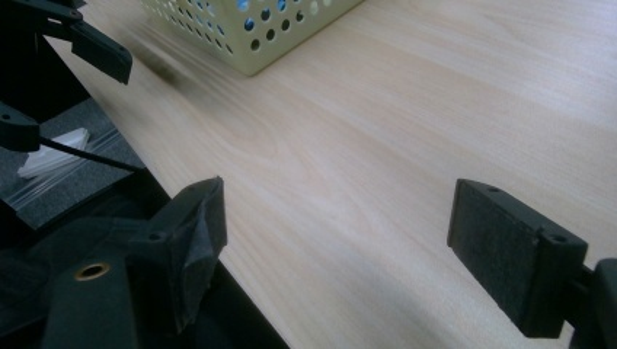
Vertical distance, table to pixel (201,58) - 0.0 cm
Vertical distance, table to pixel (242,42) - 3.1 cm
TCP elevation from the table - 5.1 cm
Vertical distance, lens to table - 14.6 cm
